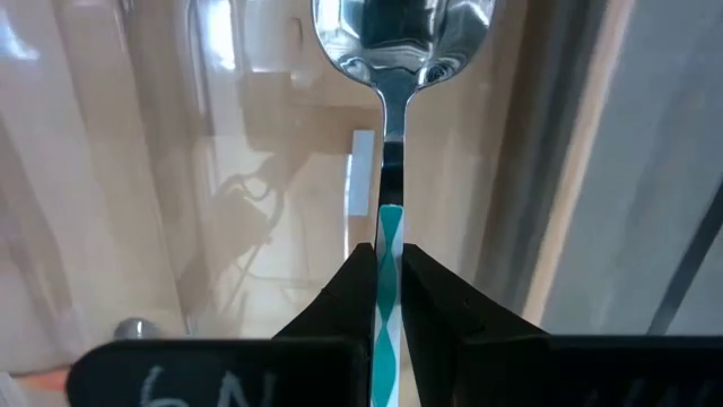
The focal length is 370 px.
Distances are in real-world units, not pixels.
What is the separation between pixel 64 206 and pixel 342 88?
0.472 ft

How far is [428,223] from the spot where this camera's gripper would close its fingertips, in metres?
0.078

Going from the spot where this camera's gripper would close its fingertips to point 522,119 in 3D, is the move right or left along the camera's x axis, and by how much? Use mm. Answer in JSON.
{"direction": "right", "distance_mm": 62}

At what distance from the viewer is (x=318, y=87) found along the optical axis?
156 millimetres

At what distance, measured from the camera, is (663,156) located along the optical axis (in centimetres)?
17.4

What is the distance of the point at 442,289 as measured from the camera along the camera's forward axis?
7.6 cm

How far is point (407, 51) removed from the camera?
0.090 metres

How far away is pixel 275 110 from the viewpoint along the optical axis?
16.0 centimetres

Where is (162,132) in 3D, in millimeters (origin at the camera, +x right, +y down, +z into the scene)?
(-87, -30, 162)

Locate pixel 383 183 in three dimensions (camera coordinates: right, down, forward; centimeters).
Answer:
(0.6, -0.5, 9.9)

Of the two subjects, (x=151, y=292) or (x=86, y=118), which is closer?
(x=86, y=118)

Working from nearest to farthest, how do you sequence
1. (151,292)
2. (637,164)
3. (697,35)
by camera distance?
(697,35), (637,164), (151,292)

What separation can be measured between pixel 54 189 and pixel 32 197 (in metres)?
0.012

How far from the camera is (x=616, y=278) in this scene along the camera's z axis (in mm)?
201

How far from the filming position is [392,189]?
9.9cm

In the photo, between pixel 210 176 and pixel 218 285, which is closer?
pixel 210 176

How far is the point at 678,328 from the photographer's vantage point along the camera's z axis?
0.220 meters

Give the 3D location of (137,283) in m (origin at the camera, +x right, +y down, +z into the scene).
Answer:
(-0.118, 0.044, 0.193)

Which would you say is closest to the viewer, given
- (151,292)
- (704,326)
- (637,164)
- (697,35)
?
(697,35)

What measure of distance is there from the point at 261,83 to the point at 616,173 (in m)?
0.170

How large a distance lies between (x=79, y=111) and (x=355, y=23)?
0.454 feet

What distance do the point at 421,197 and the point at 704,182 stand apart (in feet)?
0.464

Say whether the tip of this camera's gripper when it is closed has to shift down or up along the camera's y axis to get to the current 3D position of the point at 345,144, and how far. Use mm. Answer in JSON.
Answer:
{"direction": "up", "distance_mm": 44}

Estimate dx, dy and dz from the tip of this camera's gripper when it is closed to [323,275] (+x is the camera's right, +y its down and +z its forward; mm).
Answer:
(-29, 21, 84)

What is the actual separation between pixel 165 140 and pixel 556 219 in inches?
7.47

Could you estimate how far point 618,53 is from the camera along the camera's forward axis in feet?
0.501

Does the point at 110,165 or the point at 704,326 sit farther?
the point at 704,326
